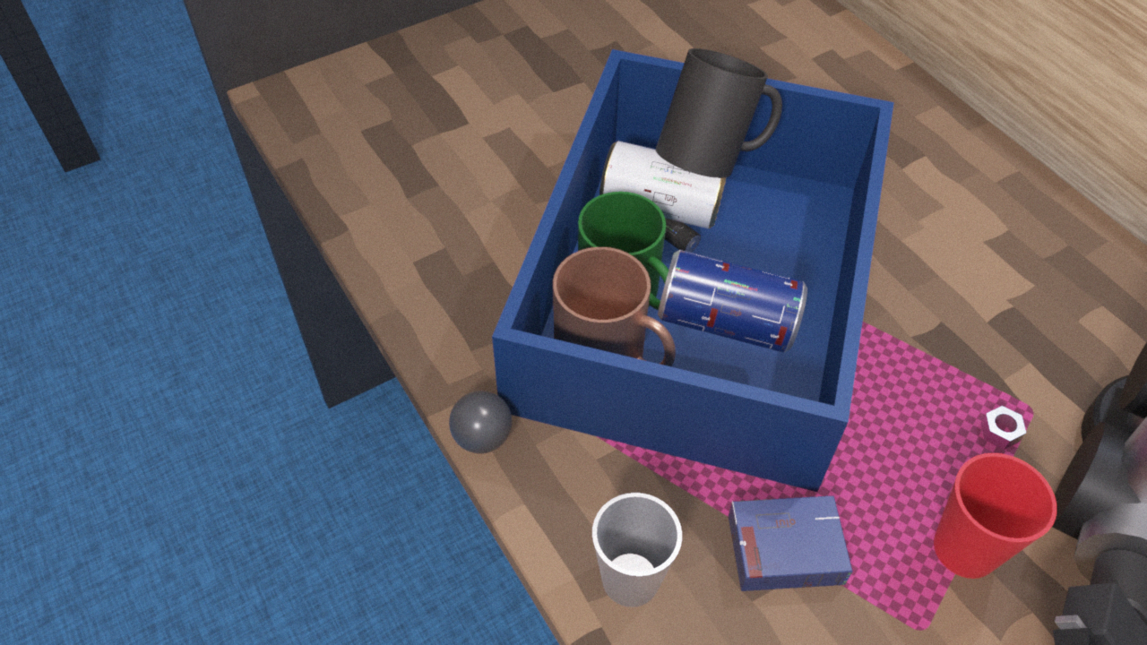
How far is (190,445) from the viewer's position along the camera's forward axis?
5.699ft

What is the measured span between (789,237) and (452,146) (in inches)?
15.66

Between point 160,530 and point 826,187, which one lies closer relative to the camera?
point 826,187

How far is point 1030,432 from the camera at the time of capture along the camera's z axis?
936 millimetres

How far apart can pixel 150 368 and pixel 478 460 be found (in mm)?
1149

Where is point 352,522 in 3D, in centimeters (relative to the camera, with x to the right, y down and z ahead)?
(-36.4, 33.0, 165.2)

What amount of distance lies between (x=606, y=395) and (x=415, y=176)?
0.403 m

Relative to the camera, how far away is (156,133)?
2.209 m

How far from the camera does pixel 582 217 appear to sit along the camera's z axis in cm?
96.6

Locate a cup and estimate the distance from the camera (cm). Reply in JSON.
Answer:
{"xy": [635, 546], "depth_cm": 84.6}

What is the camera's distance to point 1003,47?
1181 mm

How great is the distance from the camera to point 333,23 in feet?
4.035

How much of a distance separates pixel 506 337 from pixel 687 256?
0.585 feet

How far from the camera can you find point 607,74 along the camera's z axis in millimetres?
1055

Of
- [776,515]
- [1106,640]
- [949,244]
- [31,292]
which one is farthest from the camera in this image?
[31,292]

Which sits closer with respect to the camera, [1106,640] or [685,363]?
[1106,640]

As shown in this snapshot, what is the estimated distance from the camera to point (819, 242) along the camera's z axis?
3.516 ft

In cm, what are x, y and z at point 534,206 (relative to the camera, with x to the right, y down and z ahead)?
(-4.3, -12.8, 110.4)

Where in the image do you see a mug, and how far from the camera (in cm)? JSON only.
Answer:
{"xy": [606, 296], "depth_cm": 96.8}
